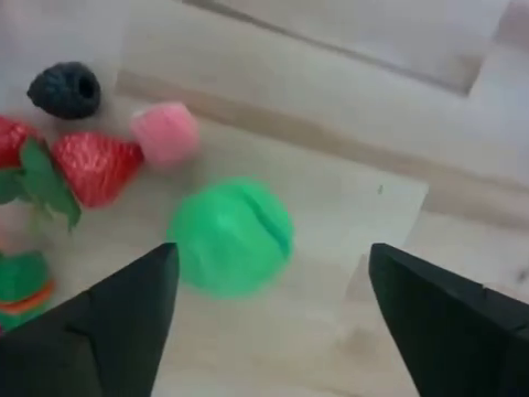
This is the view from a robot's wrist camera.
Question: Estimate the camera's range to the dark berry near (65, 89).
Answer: 5.6 in

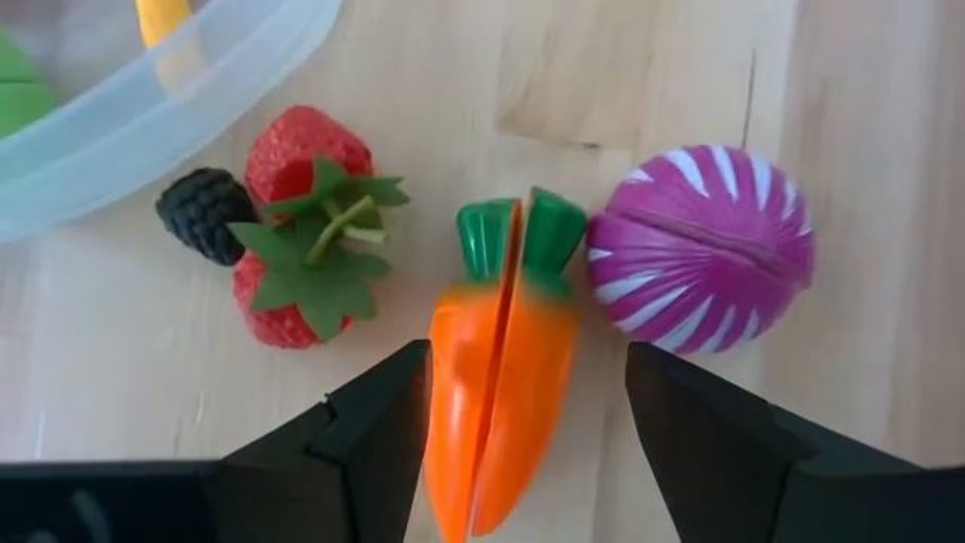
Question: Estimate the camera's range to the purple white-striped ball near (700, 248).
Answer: 4.3 in

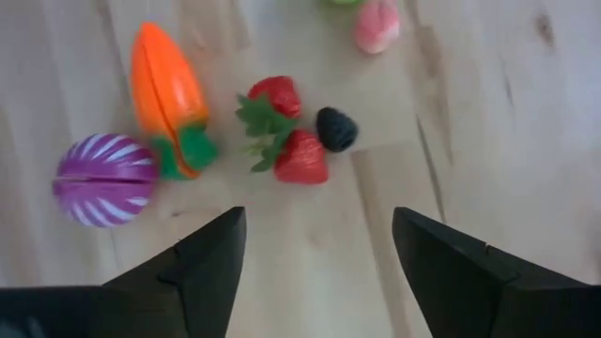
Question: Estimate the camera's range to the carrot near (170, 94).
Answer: 6.7 in

